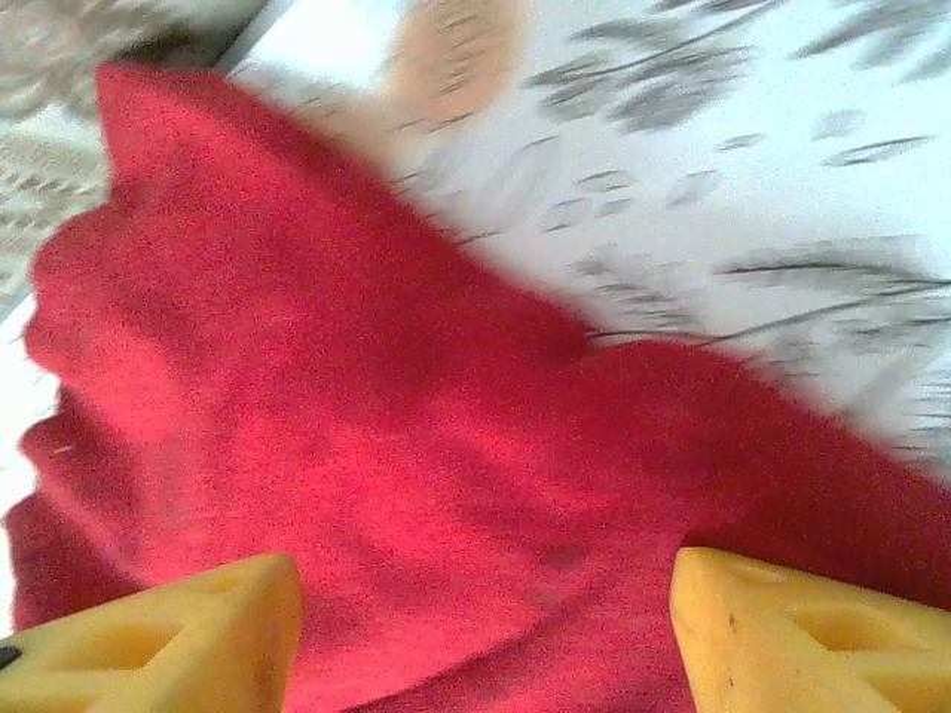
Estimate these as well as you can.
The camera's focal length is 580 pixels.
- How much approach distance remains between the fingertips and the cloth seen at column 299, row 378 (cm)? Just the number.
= 3.4
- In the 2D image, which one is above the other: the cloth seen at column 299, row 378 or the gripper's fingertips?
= the cloth seen at column 299, row 378
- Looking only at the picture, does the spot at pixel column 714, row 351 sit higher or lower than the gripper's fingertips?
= higher
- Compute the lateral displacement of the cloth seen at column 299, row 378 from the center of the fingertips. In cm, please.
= left by 3.7
